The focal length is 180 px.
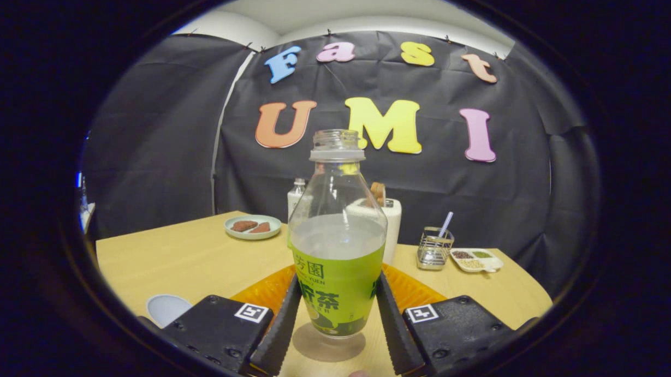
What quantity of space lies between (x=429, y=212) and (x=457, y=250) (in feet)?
0.71

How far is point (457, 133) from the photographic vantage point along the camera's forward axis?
566 mm

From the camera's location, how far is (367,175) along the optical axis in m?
0.68

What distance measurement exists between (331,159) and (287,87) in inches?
38.64

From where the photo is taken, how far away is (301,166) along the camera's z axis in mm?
752

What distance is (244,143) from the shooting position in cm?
82.7

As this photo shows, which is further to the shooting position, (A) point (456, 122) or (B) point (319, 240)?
(A) point (456, 122)

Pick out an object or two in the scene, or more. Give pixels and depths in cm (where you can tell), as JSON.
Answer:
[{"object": "table", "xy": [205, 257], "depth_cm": 31.9}, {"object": "little divided dish", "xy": [476, 259], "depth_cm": 32.6}, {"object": "wire holder", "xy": [434, 249]}, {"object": "white roll", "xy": [392, 226], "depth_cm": 36.1}, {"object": "plate", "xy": [253, 226], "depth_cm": 57.5}, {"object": "small white bottle", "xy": [296, 199]}]

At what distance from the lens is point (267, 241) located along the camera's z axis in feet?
1.64

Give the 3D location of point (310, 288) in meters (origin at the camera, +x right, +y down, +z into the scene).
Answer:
(-0.017, 0.072, 0.093)

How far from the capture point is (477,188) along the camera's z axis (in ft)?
1.73

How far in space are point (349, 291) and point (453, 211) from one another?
0.66 metres

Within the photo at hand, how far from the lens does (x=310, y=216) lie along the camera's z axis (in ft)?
0.30

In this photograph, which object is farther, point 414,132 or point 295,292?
point 414,132

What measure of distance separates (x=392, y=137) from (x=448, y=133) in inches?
9.67

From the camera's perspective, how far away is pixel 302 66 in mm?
774

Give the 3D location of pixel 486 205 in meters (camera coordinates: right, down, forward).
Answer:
(0.605, 0.072, 0.503)

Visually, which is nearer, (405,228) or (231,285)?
(231,285)
